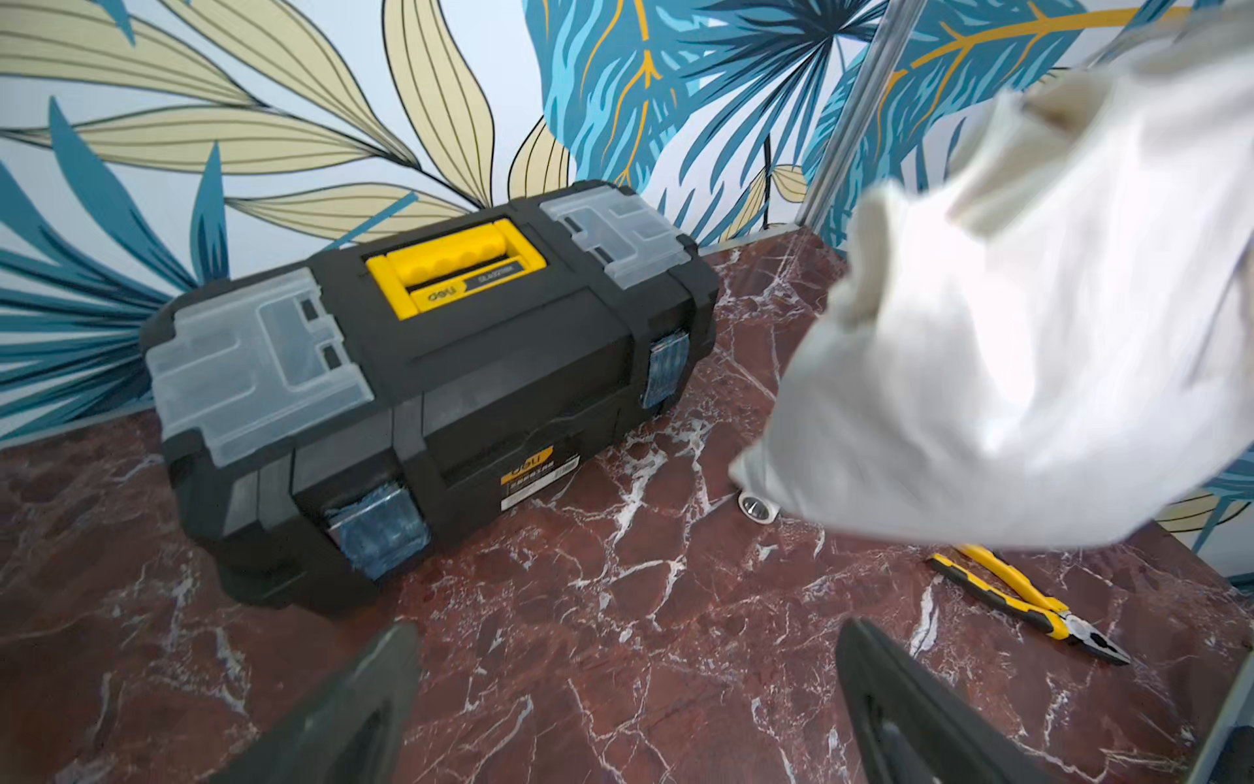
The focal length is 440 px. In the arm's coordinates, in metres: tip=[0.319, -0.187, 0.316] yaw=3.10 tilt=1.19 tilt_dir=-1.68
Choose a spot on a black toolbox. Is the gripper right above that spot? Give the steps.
Black toolbox: at (434, 379)
Where the gripper would land: (562, 748)
Error right in the image: about -0.104 m
Error up in the image: about 0.164 m
Image right, in the arm's axes = (cos(yaw), sin(yaw)) = (cos(3.10), sin(3.10)) = (-0.999, 0.042)
Image up, in the arm's axes = (-sin(yaw), cos(yaw)) = (-0.042, -0.999)
Move = error right * image right + error up * image up = -0.104 * (-0.999, 0.042) + 0.164 * (-0.042, -0.999) = (0.097, -0.168) m
Goal = tip + move = (0.319, -0.187) + (0.097, -0.168) = (0.416, -0.355) m
Length of the move = sqrt(0.097^2 + (-0.168)^2) = 0.194 m
Lined up (within 0.02 m)? 0.194 >= 0.02, so no
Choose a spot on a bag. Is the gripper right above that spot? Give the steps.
Bag: at (1004, 354)
Where the gripper would land: (562, 748)
Error right in the image: about 0.098 m
Error up in the image: about 0.059 m
Image right, in the arm's axes = (cos(yaw), sin(yaw)) = (cos(3.10), sin(3.10)) = (-0.999, 0.042)
Image up, in the arm's axes = (-sin(yaw), cos(yaw)) = (-0.042, -0.999)
Move = error right * image right + error up * image up = 0.098 * (-0.999, 0.042) + 0.059 * (-0.042, -0.999) = (-0.100, -0.055) m
Goal = tip + move = (0.319, -0.187) + (-0.100, -0.055) = (0.219, -0.242) m
Length of the move = sqrt((-0.100)^2 + (-0.055)^2) = 0.114 m
Lined up (within 0.02 m)? 0.114 >= 0.02, so no
